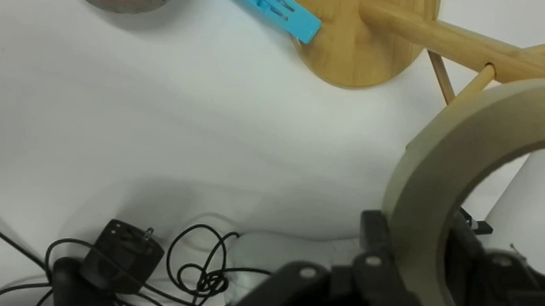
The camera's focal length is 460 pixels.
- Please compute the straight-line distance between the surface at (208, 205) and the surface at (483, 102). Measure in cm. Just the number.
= 41.7
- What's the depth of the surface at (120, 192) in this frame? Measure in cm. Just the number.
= 48.8
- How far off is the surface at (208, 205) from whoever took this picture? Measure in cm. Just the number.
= 52.0
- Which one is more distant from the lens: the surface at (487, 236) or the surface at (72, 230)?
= surface at (487, 236)
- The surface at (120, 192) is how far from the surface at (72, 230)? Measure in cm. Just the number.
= 6.3
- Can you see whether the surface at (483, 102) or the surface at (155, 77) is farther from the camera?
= surface at (155, 77)
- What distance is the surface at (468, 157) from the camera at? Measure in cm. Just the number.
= 13.3
